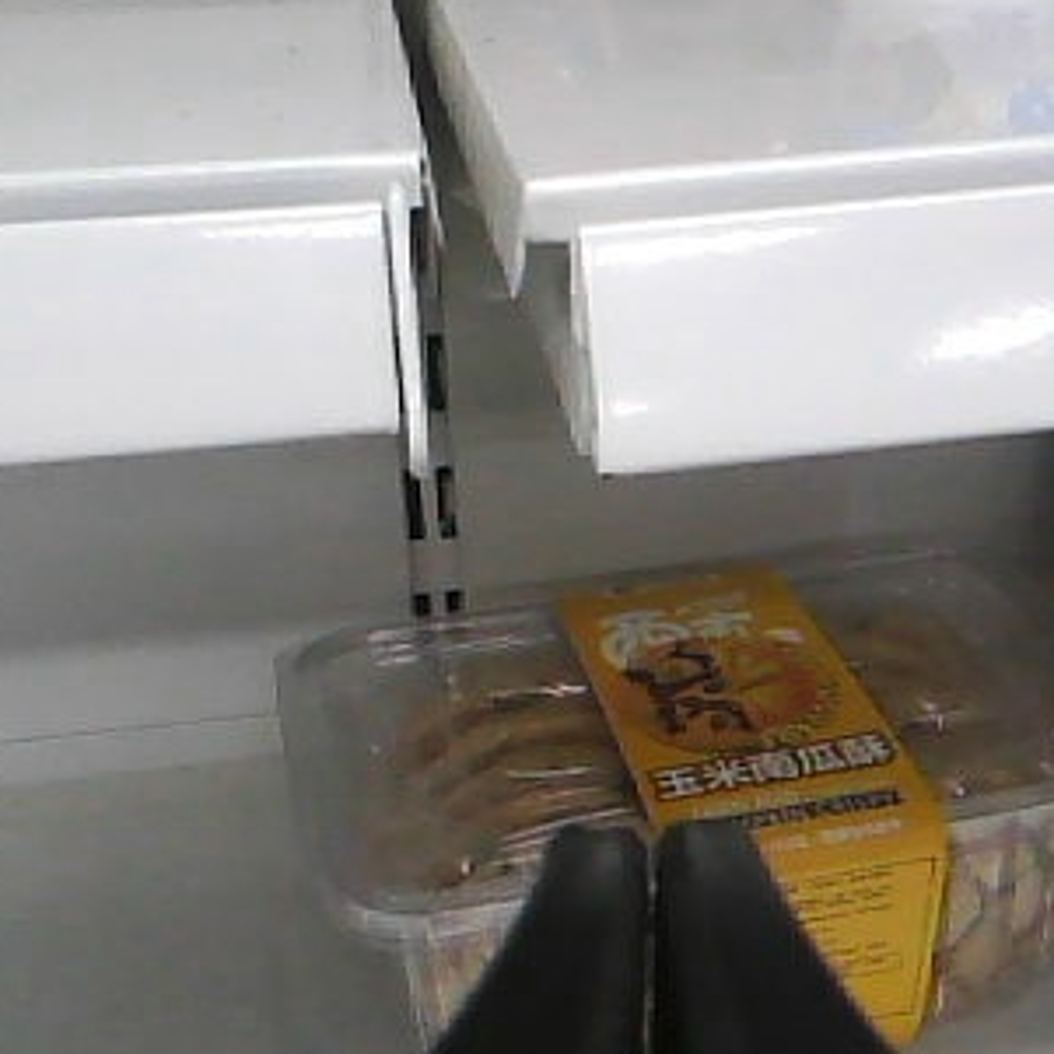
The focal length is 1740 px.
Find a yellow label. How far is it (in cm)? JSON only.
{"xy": [744, 723], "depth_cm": 47.2}
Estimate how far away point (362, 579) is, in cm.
61.9
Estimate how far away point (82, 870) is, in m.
0.581
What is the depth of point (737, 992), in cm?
9.3
